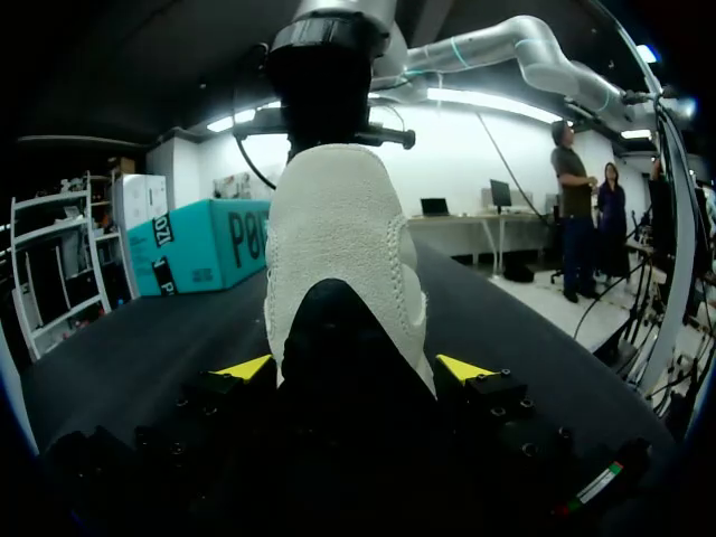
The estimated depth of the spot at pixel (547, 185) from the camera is 2.83 m.
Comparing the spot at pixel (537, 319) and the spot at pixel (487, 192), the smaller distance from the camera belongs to the spot at pixel (537, 319).
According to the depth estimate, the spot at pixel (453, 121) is 2.73 m from the camera.
